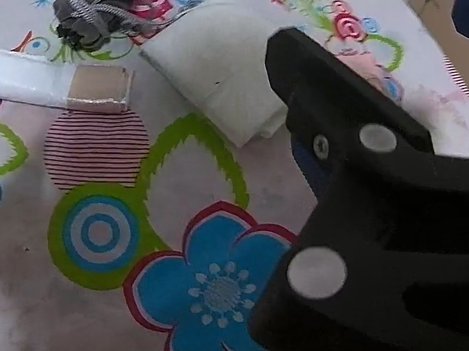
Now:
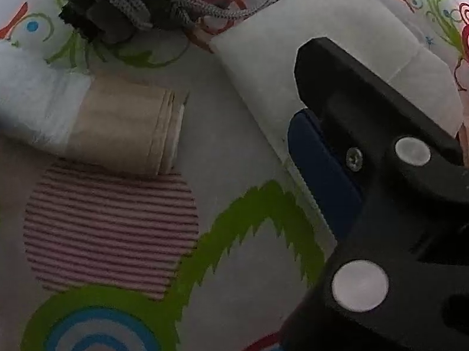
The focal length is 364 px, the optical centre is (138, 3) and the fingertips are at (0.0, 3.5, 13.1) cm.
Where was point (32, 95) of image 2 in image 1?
[42, 79]
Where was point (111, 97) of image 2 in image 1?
[88, 74]
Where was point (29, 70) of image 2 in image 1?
[38, 67]
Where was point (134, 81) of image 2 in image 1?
[101, 68]
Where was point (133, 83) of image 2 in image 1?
[101, 66]
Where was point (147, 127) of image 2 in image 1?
[111, 86]
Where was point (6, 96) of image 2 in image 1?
[26, 81]
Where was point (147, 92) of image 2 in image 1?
[109, 70]
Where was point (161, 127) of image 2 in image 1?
[118, 85]
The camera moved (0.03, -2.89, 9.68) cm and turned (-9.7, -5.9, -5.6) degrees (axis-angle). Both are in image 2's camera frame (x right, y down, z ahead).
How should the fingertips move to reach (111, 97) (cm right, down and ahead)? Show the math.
Match in image 1: (88, 74)
Lens distortion: small
Corrected for the turn = (88, 74) rotated by (9.7, 5.9, 5.6) degrees = (123, 8)
Disparity in y = 8 − 97 = -89 px
Pixels from centre = 8 − 3 = 5 px
Depth = (focal length × move down − pixels from centre × move ahead) / disparity = (364 × (-2.89) − 5 × 9.68) / (-89) = (-1051.96 − 48.4) / (-89) = -1100.36 / (-89) = 12.4 cm
Right of the camera = (x − centre x) × depth / focal length = (111 − 138) × 12.4 / 364 = -0.9 cm
Down from the camera = (y − centre y) × depth / focal length = (97 − 3) × 12.4 / 364 = 3.2 cm
Offset = (right, down, depth) − fingertips = (-0.9, 3.2, 12.4) − (0.0, 3.5, 13.1) = (-0.9, -0.3, -0.7) cm
Is that point where the fingertips would close? yes
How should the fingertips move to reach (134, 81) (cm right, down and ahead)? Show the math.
Match in image 1: (101, 68)
Lens distortion: small
Corrected for the turn = (101, 68) rotated by (9.7, 5.9, 5.6) degrees = (136, 4)
Disparity in y = 4 − 81 = -77 px
Pixels from centre = 4 − 3 = 1 px
Depth = (focal length × move down − pixels from centre × move ahead) / disparity = (364 × (-2.89) − 1 × 9.68) / (-77) = (-1051.96 − 9.68) / (-77) = -1061.64 / (-77) = 13.8 cm
Right of the camera = (x − centre x) × depth / focal length = (134 − 138) × 13.8 / 364 = -0.2 cm
Down from the camera = (y − centre y) × depth / focal length = (81 − 3) × 13.8 / 364 = 3.0 cm
Offset = (right, down, depth) − fingertips = (-0.2, 3.0, 13.8) − (0.0, 3.5, 13.1) = (-0.2, -0.5, 0.7) cm
Is that point where the fingertips would close? maybe
